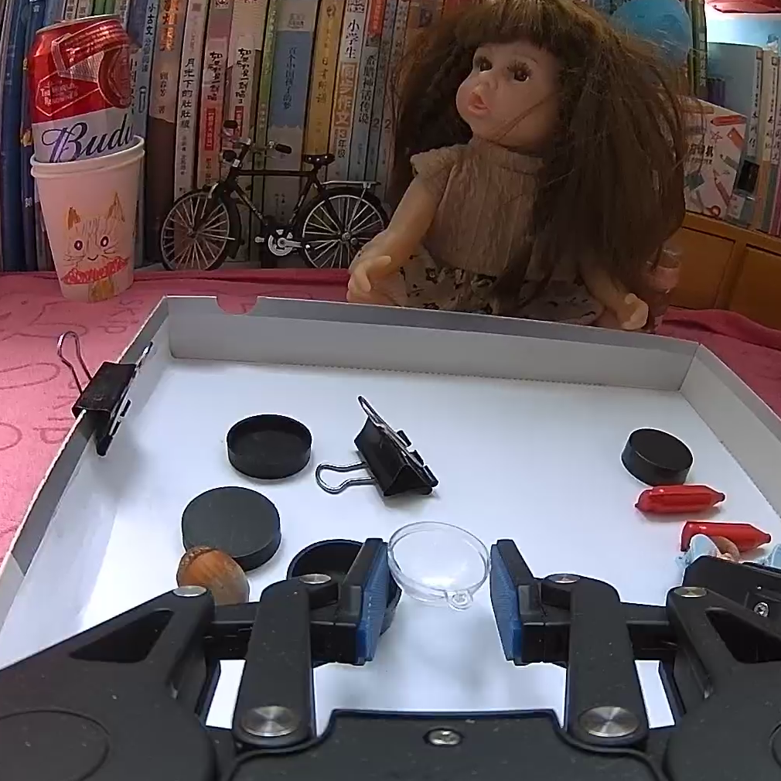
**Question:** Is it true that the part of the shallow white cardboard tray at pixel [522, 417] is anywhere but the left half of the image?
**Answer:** yes

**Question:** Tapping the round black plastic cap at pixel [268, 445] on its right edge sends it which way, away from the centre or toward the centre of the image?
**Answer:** away from the centre

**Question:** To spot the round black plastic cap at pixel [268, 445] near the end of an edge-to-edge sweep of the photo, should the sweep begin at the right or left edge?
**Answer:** right

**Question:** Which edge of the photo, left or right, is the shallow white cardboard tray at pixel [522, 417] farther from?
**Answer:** left

